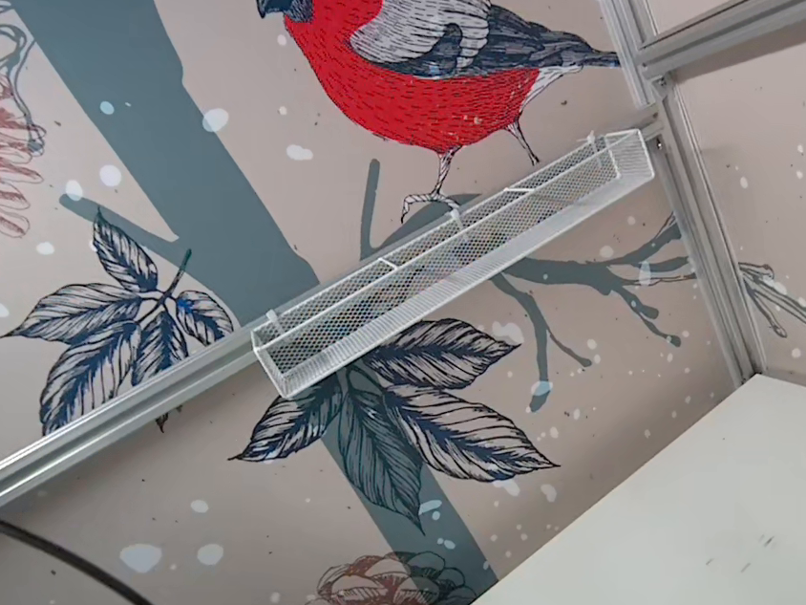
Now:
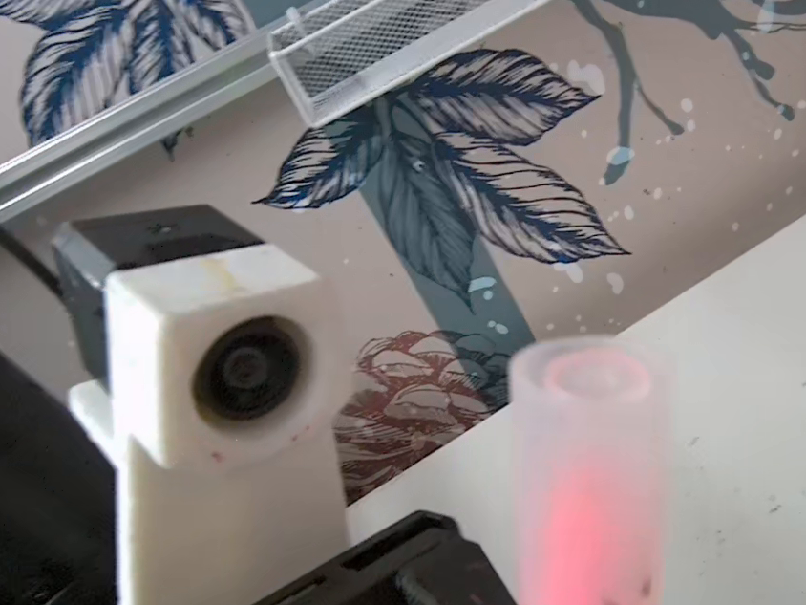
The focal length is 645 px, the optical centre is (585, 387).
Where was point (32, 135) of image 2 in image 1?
[47, 425]
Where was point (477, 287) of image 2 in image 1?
[425, 509]
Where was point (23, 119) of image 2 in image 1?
[40, 413]
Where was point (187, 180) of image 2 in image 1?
[174, 447]
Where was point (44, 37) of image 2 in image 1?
[67, 350]
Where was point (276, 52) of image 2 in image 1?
[259, 346]
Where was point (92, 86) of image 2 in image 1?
[102, 382]
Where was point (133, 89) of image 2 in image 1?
[135, 381]
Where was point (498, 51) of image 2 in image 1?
[435, 321]
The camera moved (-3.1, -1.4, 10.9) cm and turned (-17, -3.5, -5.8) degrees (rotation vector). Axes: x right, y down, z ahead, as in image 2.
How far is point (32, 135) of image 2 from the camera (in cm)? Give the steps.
Match in image 1: (47, 425)
Lens distortion: small, but non-square pixels can throw off triangulation
Depth ≈ 49.4 cm
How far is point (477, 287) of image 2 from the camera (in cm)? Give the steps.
Match in image 1: (425, 509)
Lens distortion: small, but non-square pixels can throw off triangulation
Depth ≈ 68.7 cm
